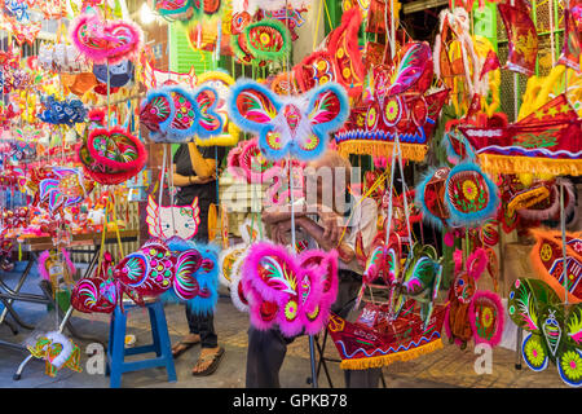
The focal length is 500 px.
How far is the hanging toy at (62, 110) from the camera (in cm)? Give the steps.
Edge pixels: (39, 110), (86, 116)
Real span ~ 24.4 cm
Span in the image = sqrt((86 - 39)**2 + (116 - 110)**2) = 47 px
Distance = focal length * real span / span in the image = 500 * 24.4 / 47 = 259.6 cm
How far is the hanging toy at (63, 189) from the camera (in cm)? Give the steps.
Edge pixels: (38, 187), (94, 187)
Real span ~ 28.0 cm
Span in the image = 94 - 38 = 56 px
Distance = focal length * real span / span in the image = 500 * 28.0 / 56 = 250.0 cm
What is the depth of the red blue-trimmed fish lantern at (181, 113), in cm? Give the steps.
Edge pixels: (139, 116), (222, 115)
Real span ~ 32.9 cm
Span in the image = sqrt((222 - 139)**2 + (116 - 115)**2) = 83 px
Distance = focal length * real span / span in the image = 500 * 32.9 / 83 = 198.2 cm
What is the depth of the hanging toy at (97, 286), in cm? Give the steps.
Edge pixels: (106, 252), (106, 313)
Real span ~ 25.5 cm
Span in the image = 313 - 252 = 61 px
Distance = focal length * real span / span in the image = 500 * 25.5 / 61 = 209.0 cm
